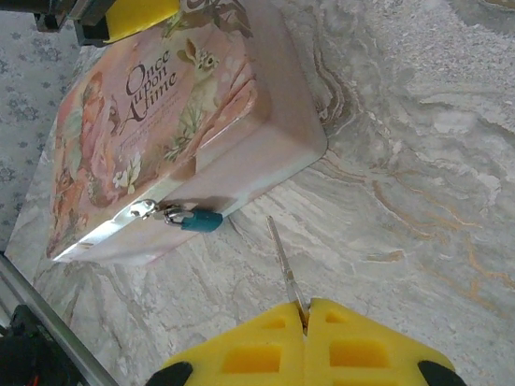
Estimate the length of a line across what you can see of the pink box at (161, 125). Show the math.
Physical size ≈ 25.4 cm
Edges: (52, 191), (294, 45)
Size in the image = √((294 − 52)² + (191 − 45)²) = 283 px
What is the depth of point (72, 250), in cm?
28.8
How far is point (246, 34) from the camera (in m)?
0.23
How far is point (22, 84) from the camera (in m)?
0.63
